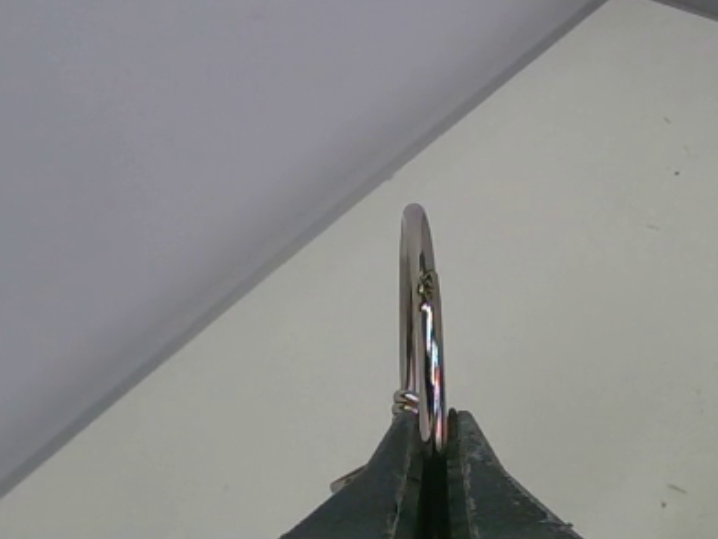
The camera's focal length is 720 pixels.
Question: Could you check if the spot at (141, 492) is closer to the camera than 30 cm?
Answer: no

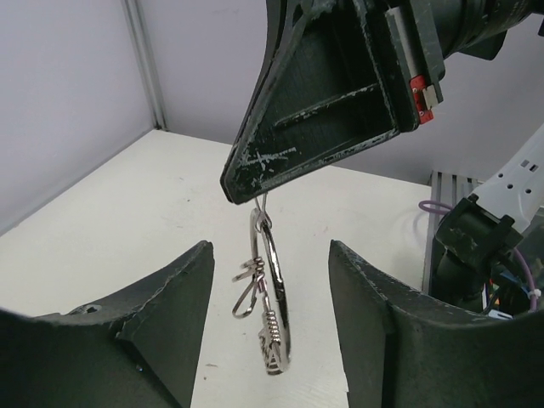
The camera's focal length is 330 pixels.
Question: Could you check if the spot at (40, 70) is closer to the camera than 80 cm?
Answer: yes

